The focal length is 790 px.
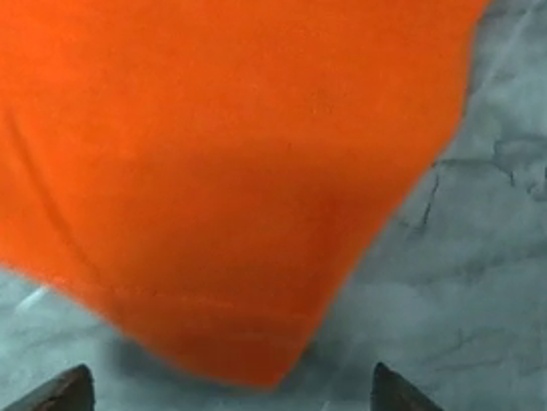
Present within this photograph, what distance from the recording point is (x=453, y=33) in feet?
0.405

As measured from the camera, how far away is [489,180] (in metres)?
0.136

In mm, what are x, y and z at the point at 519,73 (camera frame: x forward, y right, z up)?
(129, 39, 21)

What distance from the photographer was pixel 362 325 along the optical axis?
148 millimetres

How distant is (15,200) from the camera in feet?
0.428

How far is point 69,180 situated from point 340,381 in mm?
65

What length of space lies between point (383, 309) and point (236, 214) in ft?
0.115

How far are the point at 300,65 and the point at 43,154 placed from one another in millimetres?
43

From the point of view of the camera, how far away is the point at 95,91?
0.405 feet

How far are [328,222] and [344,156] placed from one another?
12 mm

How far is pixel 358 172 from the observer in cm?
13.2

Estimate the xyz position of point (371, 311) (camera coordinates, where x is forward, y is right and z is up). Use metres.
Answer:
(0.147, 0.018, -0.020)

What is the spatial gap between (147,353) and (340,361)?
0.038 metres

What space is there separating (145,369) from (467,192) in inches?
2.78

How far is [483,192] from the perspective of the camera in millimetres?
137

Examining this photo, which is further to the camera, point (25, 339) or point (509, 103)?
point (25, 339)

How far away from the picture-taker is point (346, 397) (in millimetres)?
155

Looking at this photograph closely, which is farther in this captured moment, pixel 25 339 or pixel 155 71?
pixel 25 339

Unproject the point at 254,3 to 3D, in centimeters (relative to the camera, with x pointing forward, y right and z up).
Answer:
(11.9, -0.3, 2.9)

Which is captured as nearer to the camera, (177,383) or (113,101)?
(113,101)

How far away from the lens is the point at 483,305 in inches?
5.70
